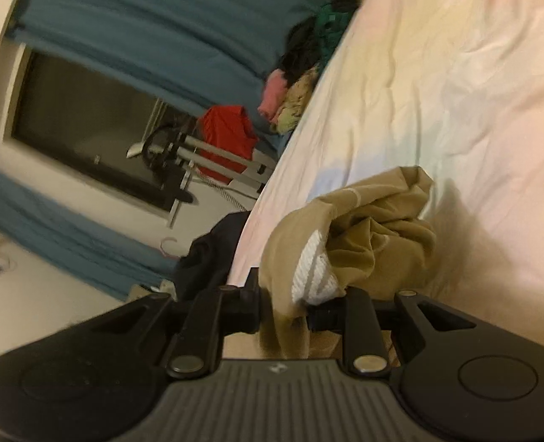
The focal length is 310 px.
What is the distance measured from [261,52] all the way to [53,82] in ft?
4.679

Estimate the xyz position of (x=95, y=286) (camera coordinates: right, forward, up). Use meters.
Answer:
(-1.292, 2.005, -0.500)

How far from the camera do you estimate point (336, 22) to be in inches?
40.47

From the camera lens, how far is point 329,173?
19.36 inches

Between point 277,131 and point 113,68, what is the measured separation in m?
0.982

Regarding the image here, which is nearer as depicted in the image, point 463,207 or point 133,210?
point 463,207

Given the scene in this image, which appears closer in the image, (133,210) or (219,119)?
(219,119)

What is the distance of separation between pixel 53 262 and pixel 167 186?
1.082 m

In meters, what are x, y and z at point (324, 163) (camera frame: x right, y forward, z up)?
(0.089, 0.519, 0.097)

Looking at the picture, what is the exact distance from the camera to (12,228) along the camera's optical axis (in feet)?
5.693

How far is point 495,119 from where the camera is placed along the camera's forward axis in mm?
206

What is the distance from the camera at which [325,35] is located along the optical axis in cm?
112.1

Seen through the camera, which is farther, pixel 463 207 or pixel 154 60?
pixel 154 60

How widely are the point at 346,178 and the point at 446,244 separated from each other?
0.765 ft

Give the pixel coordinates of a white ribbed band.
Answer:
[312, 270]

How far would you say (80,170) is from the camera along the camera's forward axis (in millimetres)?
1846

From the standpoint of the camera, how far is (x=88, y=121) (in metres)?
1.740

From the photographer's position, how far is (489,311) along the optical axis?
171 mm
